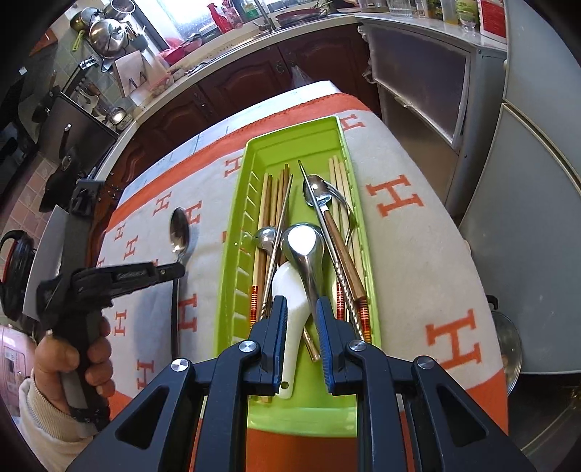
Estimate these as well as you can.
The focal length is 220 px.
> So how far away from us is point (394, 340) in this picture? (Unit: m)
about 0.151 metres
> Give me the difference in range between point (430, 251) and point (406, 359), the first being farther. (Unit: m)
about 0.030 metres
> which of point (452, 186) and point (483, 323) does the camera see from farther away
point (452, 186)
> If I drew a straight line from point (430, 251) to point (406, 359), how long would it be? (Unit: m)
about 0.092 metres
> i need the depth for point (385, 317)
(Unit: m)
about 0.161 metres
